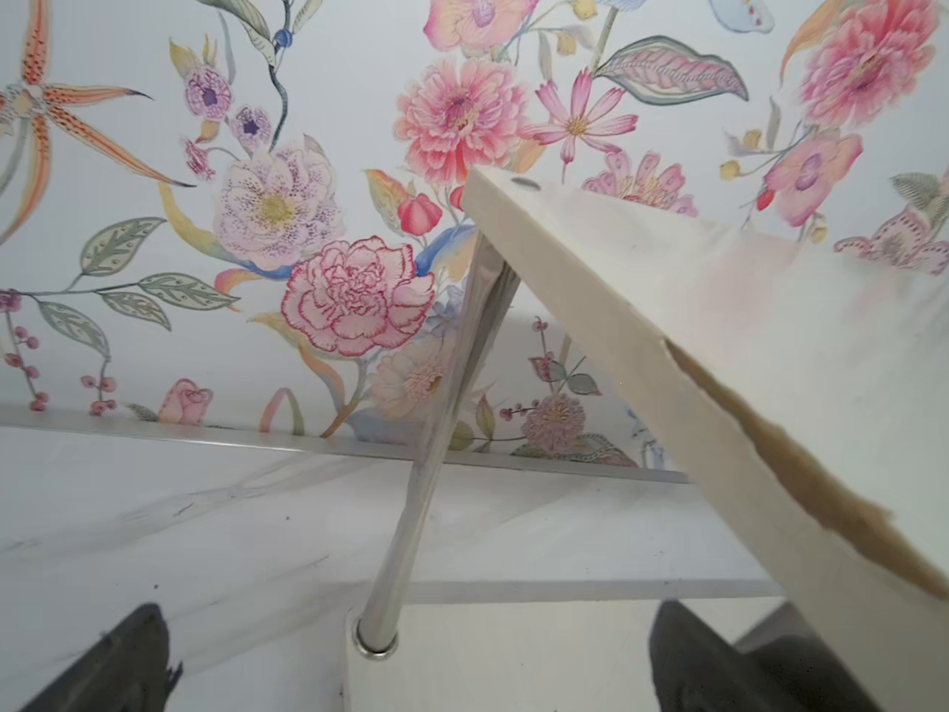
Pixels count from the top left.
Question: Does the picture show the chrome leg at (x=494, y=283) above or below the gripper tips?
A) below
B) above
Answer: B

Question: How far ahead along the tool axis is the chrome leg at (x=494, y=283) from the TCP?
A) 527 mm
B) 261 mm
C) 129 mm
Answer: C

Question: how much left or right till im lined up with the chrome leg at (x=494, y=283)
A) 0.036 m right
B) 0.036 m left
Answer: A

